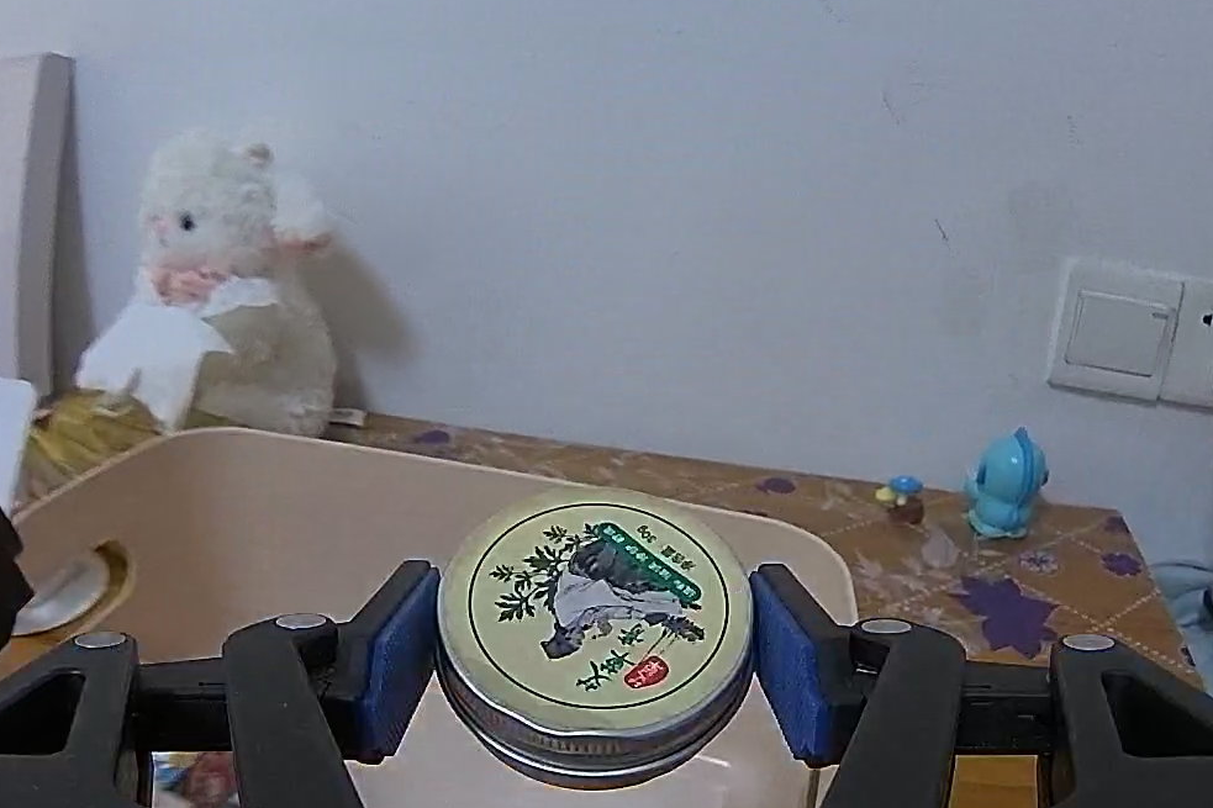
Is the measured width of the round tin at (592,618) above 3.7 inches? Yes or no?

no

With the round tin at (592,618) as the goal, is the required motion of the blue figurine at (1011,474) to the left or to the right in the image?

left

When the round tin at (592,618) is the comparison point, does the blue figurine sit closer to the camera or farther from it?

farther

